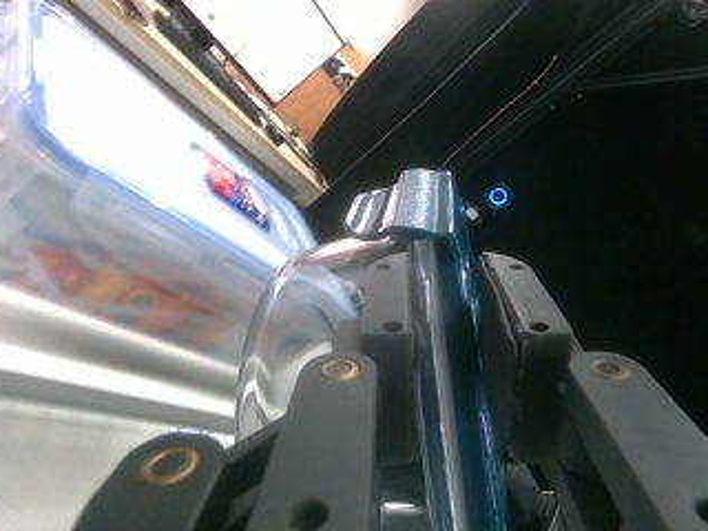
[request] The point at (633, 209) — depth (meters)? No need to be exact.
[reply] about 1.3 metres
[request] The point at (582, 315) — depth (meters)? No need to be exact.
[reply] about 1.3 metres
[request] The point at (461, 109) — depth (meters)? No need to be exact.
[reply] about 1.4 metres
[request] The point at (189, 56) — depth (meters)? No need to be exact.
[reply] about 1.5 metres
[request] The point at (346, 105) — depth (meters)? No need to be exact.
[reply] about 2.1 metres
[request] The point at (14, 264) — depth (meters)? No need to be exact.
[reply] about 0.2 metres
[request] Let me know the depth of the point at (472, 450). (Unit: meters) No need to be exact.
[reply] about 0.1 metres
